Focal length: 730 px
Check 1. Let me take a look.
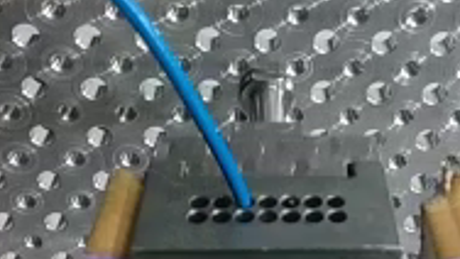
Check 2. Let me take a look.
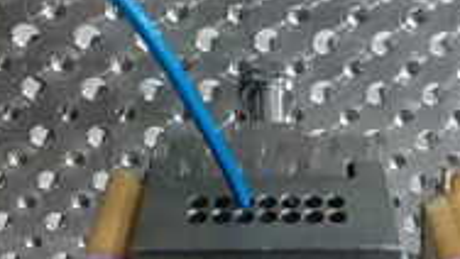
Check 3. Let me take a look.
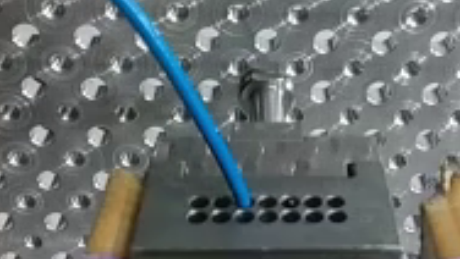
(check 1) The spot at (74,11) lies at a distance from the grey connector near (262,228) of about 142 millimeters.
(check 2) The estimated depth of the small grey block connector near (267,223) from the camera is 127 millimeters.
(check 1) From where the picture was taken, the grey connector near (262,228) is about 127 millimeters away.
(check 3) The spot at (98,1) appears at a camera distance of 242 millimeters.
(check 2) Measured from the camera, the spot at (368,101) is 259 millimeters away.
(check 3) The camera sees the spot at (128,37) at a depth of 249 millimeters.
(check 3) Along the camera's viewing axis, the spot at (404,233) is 276 millimeters out.
